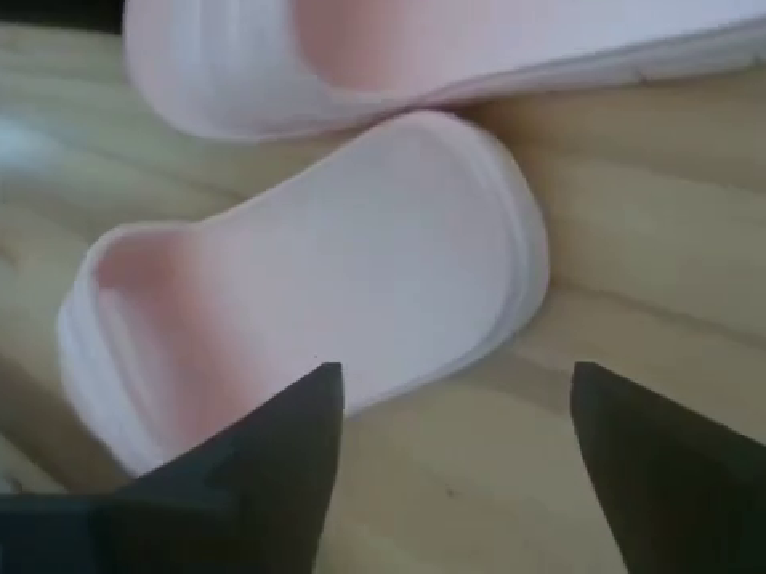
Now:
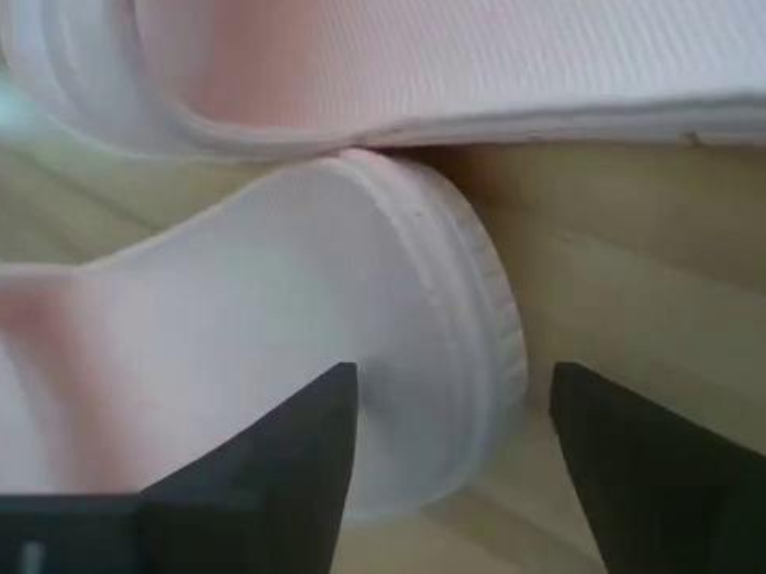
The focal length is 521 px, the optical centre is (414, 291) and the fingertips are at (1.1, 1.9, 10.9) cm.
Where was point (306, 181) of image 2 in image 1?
[394, 136]
